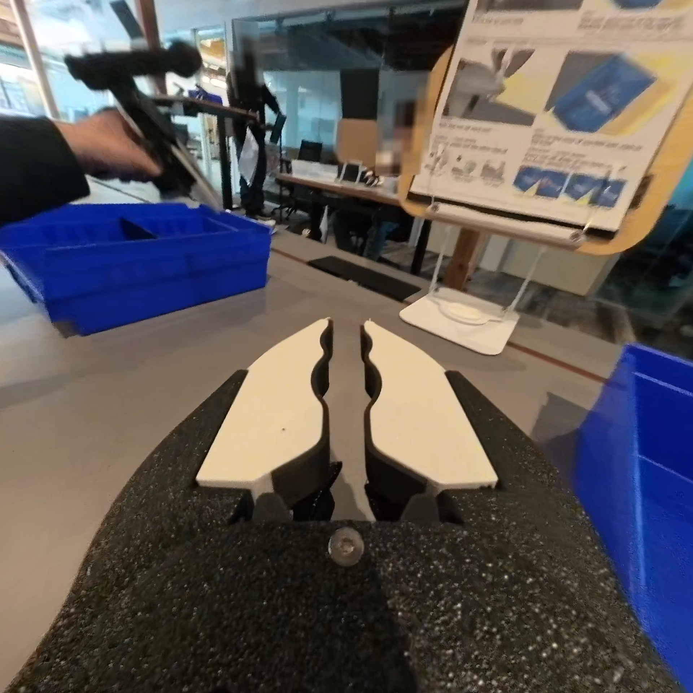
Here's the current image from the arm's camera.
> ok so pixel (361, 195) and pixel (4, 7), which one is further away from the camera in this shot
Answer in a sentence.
I'd go with pixel (4, 7).
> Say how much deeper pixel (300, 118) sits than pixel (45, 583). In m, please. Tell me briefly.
Roughly 4.31 m.
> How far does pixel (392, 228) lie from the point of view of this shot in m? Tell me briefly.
Looks like 2.27 m.
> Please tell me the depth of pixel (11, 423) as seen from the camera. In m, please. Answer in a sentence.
The camera is 0.23 m from pixel (11, 423).
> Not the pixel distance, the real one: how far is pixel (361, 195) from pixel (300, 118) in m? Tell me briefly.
About 3.75 m, straight-line.
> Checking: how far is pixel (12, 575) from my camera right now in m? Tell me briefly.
Somewhere near 0.16 m.
